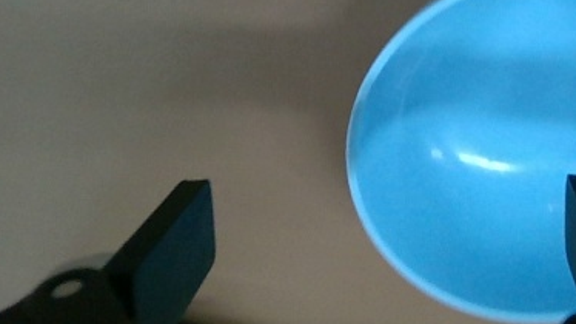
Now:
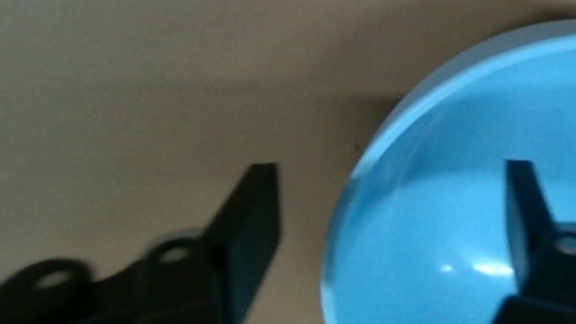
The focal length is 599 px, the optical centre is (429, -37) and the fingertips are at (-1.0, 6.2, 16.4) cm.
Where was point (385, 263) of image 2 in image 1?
[395, 153]
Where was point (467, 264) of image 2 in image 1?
[452, 154]
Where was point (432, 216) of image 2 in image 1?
[426, 117]
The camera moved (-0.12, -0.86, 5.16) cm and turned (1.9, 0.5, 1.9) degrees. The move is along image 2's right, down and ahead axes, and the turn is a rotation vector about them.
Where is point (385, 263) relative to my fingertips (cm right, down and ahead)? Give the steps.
Match in image 1: (395, 153)
Lens distortion: small
Corrected for the turn = (395, 153) rotated by (-1.9, -0.5, -1.9) degrees = (396, 176)
Disparity in y = 176 - 263 = -87 px
Pixels from centre = 176 - (-37) = 213 px
Depth = (focal length × move down - pixels from centre × move ahead) / disparity = (599 × (-0.86) - 213 × 5.16) / (-87) = (-515.14 - 1099.08) / (-87) = -1614.22 / (-87) = 18.6 cm
Right of the camera = (x - centre x) × depth / focal length = (385 - 429) × 18.6 / 599 = -1.4 cm
Down from the camera = (y - centre y) × depth / focal length = (263 - (-37)) × 18.6 / 599 = 9.3 cm
Offset = (right, down, depth) - fingertips = (-1.4, 9.3, 18.6) - (-1.0, 6.2, 16.4) = (-0.4, 3.1, 2.2) cm
Between the fingers? no
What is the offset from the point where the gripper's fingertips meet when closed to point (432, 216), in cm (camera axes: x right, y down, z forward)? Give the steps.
Match in image 1: (426, 117)
Lens distortion: small
Corrected for the turn = (426, 117) rotated by (-1.9, -0.5, -1.9) degrees = (426, 138)
Disparity in y = 138 - 216 = -78 px
Pixels from centre = 138 - (-37) = 175 px
Depth = (focal length × move down - pixels from centre × move ahead) / disparity = (599 × (-0.86) - 175 × 5.16) / (-78) = (-515.14 - 903) / (-78) = -1418.14 / (-78) = 18.2 cm
Right of the camera = (x - centre x) × depth / focal length = (432 - 429) × 18.2 / 599 = 0.1 cm
Down from the camera = (y - centre y) × depth / focal length = (216 - (-37)) × 18.2 / 599 = 7.7 cm
Offset = (right, down, depth) - fingertips = (0.1, 7.7, 18.2) - (-1.0, 6.2, 16.4) = (1.1, 1.5, 1.8) cm
Between the fingers? no
